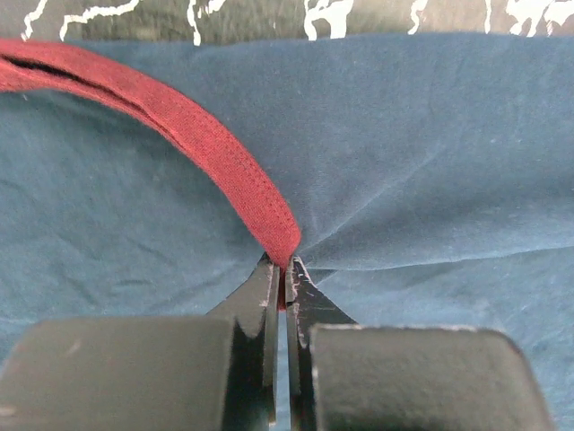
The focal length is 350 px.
Operator: Estimate the distance between the camera and point (550, 55). No need to be exact.
Robot: About 18 cm.
Operator: Estimate the distance between the camera and point (358, 55). No need to be exact.
Robot: About 17 cm.
Operator: Estimate the distance between the camera and point (260, 81). No need to be exact.
Robot: About 16 cm.
Operator: Estimate the distance between the camera and point (291, 71). No need to be exact.
Robot: About 16 cm.
Operator: Estimate the distance between the camera and point (119, 282). No need to be exact.
Robot: About 17 cm.
Operator: Estimate the distance between the camera and point (311, 241). No need to be exact.
Robot: About 19 cm.
